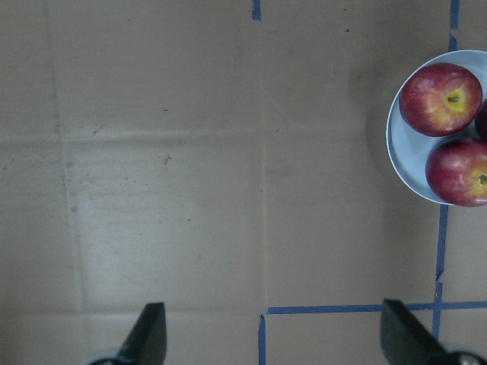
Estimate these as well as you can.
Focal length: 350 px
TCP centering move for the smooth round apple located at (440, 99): 18.7 centimeters to the right / 12.3 centimeters up.
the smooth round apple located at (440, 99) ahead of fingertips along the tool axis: 21.8 centimeters.
